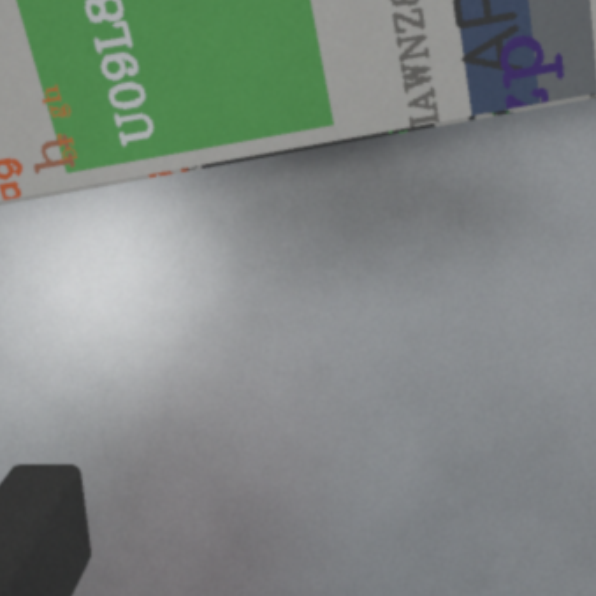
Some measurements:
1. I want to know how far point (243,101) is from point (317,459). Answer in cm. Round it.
I'd say 9 cm.
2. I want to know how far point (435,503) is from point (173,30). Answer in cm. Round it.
I'd say 12 cm.
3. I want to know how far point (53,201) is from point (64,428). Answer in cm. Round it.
I'd say 5 cm.
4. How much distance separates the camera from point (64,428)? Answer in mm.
Estimated at 177 mm.
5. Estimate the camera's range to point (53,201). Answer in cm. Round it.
16 cm.
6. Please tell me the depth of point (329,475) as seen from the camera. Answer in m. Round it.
It's 0.18 m away.
